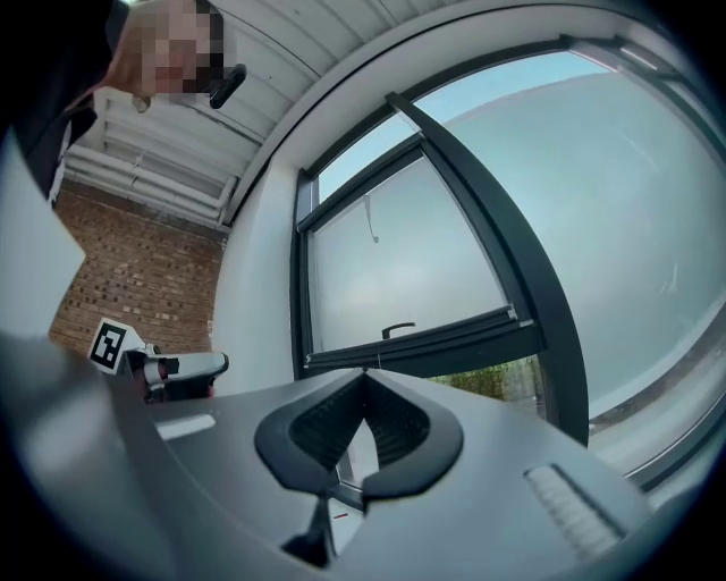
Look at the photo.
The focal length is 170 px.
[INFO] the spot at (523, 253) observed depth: 29.6 cm
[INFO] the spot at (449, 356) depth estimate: 38.2 cm
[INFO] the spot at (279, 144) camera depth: 103.3 cm
